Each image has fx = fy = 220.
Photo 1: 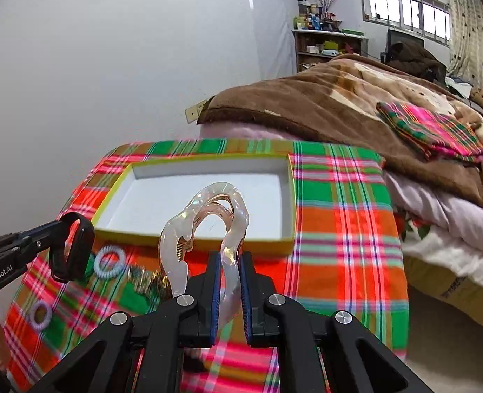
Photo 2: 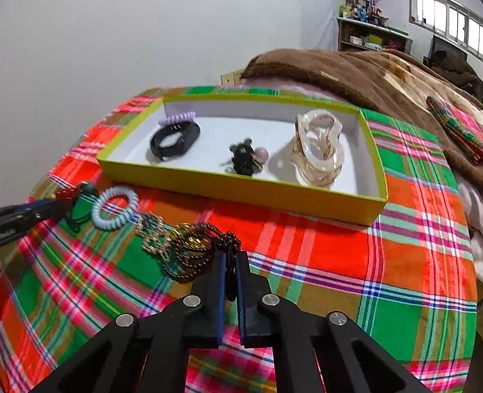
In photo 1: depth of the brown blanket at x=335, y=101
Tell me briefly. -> Roughly 54.0 cm from the viewpoint.
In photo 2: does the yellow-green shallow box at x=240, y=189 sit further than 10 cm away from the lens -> Yes
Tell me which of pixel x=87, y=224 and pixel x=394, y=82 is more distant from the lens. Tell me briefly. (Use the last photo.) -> The more distant is pixel x=394, y=82.
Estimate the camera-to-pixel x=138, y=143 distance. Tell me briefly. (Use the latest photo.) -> Looks like 25.6 cm.
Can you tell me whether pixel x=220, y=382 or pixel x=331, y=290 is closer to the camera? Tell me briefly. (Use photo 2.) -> That would be pixel x=220, y=382.
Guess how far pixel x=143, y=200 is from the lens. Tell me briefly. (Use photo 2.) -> 19.3 cm or so.
